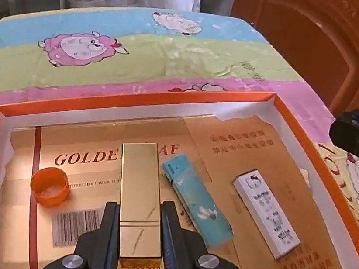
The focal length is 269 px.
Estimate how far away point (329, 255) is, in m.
0.18
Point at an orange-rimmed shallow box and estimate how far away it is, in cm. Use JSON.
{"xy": [126, 100], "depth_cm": 25.0}
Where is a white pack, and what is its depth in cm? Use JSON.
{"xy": [266, 213], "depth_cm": 19.4}
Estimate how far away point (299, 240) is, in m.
0.19
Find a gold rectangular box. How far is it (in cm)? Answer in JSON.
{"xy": [139, 198], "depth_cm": 11.6}
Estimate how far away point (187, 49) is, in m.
0.39
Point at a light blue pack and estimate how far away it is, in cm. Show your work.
Pixel: (197, 207)
Edges: (184, 208), (209, 193)
Size in the image = √((209 − 184)² + (208 − 193)²) = 29 px
Physical size ≈ 2.2 cm
Depth = focal length × physical size ÷ size in the image = 269 × 2.2 ÷ 29 = 20.4 cm
